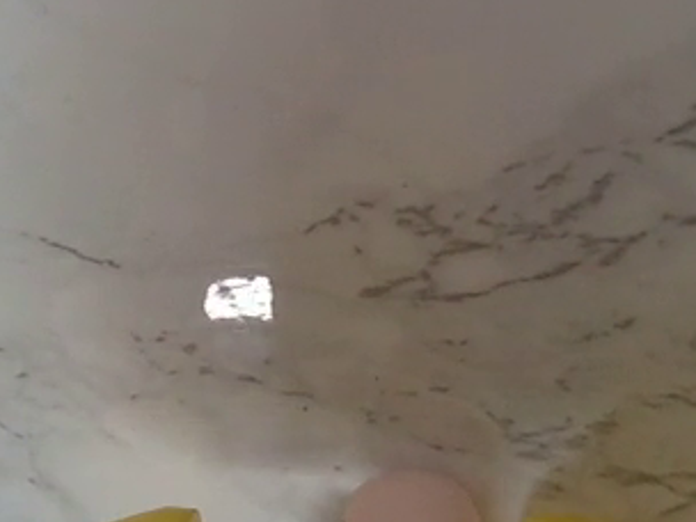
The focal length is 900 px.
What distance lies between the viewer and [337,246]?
84 millimetres

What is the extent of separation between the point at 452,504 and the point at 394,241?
2.8cm

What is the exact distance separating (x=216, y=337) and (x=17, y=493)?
4.6cm

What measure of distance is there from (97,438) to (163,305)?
0.025 metres

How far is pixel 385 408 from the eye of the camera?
9.2 cm

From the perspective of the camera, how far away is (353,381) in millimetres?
92

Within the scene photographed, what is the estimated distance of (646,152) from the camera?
0.069m

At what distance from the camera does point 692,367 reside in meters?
0.078

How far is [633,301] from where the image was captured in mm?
76

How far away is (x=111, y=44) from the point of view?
0.268 ft

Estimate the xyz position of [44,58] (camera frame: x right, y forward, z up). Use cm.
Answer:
(-2.9, 8.5, 2.0)

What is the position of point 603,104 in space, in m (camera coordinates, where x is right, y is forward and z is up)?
(0.020, 0.069, 0.012)

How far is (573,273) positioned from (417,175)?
0.016 metres

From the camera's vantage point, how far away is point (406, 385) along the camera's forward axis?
9.0cm

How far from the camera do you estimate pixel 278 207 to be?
0.277 ft

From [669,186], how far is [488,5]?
0.020 m

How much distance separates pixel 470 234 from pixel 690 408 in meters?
0.025

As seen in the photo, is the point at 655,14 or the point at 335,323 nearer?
the point at 655,14

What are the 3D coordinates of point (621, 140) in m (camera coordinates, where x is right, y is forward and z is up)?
(0.022, 0.070, 0.010)

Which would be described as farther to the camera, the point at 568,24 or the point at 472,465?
the point at 472,465
